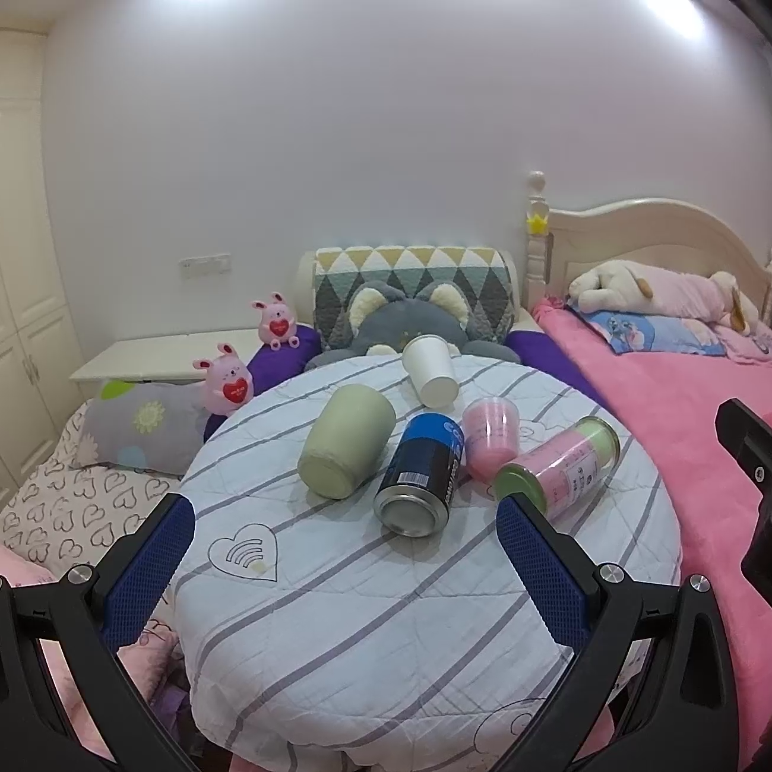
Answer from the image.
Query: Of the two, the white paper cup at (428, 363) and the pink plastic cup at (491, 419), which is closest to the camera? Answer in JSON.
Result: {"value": "pink plastic cup"}
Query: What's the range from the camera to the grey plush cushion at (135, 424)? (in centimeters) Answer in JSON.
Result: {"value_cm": 101.6}
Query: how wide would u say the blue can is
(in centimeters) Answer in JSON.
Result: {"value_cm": 5.8}
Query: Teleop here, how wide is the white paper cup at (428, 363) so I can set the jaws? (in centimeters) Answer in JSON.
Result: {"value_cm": 5.7}
